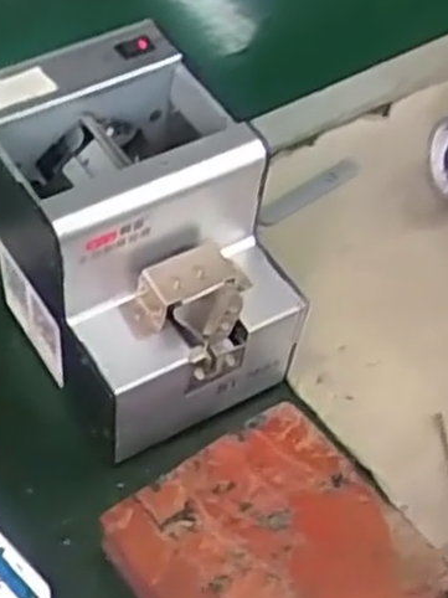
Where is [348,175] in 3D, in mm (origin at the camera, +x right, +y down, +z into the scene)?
(89, -88, 682)

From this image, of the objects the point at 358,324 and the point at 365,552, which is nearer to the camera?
the point at 365,552

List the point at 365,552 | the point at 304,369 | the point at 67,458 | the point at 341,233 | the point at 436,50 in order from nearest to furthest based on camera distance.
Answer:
the point at 365,552 < the point at 67,458 < the point at 304,369 < the point at 341,233 < the point at 436,50

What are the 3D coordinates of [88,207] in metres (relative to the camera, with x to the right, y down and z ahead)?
(-0.065, -0.043, 0.431)

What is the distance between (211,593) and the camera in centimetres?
42.1

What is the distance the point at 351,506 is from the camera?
46.1cm

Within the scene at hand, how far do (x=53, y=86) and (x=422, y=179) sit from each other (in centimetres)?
31.2

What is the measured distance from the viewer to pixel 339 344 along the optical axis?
58.0 cm

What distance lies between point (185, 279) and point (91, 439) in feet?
0.380

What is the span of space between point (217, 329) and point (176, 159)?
90 millimetres

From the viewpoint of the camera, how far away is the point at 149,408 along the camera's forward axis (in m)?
0.478

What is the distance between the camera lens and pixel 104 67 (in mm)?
494

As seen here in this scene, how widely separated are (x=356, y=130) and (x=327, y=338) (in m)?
0.199

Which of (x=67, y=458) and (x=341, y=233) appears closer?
(x=67, y=458)

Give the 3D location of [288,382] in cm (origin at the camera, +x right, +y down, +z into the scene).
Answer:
(4.0, 5.2, 55.1)

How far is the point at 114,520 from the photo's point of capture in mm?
442

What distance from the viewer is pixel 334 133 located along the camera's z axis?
69.7 cm

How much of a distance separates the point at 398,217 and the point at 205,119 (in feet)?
0.673

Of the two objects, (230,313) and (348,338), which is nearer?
(230,313)

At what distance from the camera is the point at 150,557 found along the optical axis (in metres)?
0.430

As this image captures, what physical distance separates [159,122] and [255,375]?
15.7 centimetres

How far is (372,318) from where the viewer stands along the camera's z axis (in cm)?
60.0

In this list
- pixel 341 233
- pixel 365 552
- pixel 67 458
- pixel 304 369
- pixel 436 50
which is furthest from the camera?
pixel 436 50
